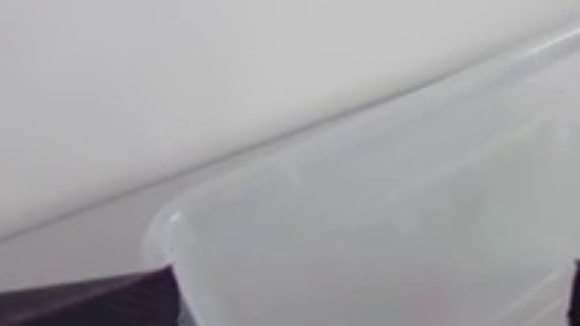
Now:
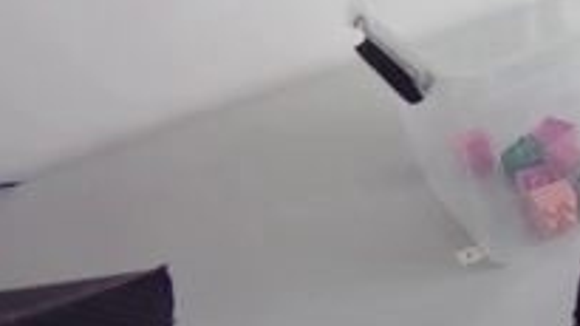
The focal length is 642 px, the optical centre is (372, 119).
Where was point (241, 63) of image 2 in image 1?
[27, 178]
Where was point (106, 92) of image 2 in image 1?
out of view
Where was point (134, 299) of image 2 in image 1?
on the gripper
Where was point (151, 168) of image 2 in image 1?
out of view
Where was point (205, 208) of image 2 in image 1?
out of view
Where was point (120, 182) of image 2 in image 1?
out of view
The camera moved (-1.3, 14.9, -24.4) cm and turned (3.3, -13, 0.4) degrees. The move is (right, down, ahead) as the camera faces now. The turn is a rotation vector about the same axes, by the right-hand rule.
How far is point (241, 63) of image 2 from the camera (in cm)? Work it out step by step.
Match in image 1: (27, 178)
Lens distortion: too large to triangulate
Estimated depth ≈ 77.6 cm
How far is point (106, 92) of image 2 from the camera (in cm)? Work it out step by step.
Match in image 1: out of view, so can't triangulate
Estimated depth ≈ 74.3 cm
